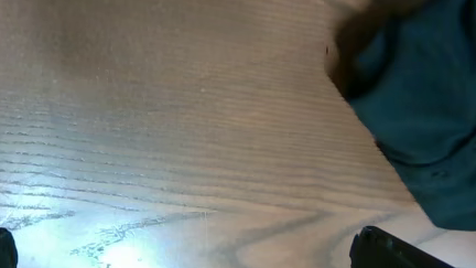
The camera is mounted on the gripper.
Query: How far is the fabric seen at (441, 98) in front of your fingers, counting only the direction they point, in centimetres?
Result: About 19.3 centimetres.
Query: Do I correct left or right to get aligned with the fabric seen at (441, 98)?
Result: Right.
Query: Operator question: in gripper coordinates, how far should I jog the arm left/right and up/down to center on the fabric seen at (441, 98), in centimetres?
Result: 20.5 centimetres right, then 3.8 centimetres down.
